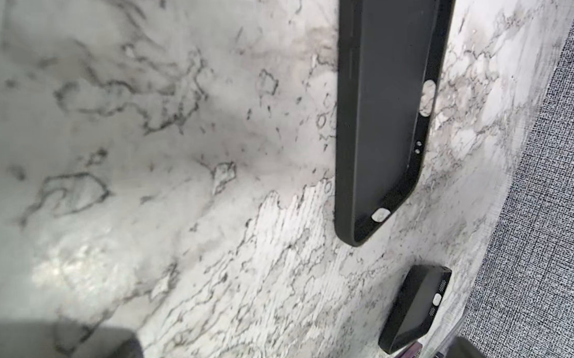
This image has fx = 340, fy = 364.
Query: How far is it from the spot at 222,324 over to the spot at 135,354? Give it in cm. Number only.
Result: 3.8
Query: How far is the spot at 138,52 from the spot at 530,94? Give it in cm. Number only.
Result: 56.5
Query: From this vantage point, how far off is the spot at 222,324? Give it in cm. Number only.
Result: 12.4
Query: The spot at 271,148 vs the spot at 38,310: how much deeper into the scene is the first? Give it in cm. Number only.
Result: 3.9
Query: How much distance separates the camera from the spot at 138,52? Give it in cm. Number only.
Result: 7.2
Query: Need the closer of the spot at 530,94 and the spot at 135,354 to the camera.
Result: spot at 135,354
